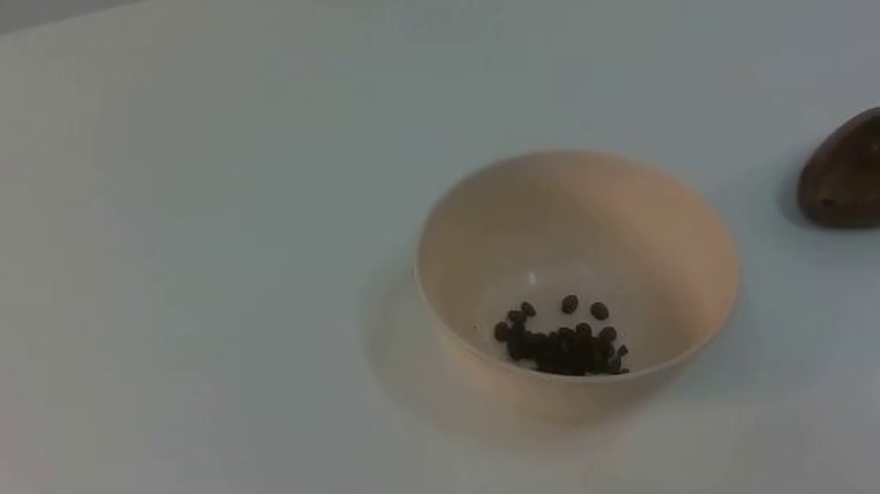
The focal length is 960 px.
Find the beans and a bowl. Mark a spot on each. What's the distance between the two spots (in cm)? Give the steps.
Beans: pixel (562, 342), depth ≈ 49.0 cm
Bowl: pixel (582, 214), depth ≈ 50.2 cm
Gap across the image ≈ 6.8 cm
Depth gap = 50.2 - 49.0 = 1.2 cm
Total distance = sqrt(gap across the image^2 + depth gap^2) = sqrt(6.8^2 + 1.2^2) = 6.9 cm
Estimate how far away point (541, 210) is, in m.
0.503
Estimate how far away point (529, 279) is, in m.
0.516
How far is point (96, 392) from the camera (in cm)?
49.1
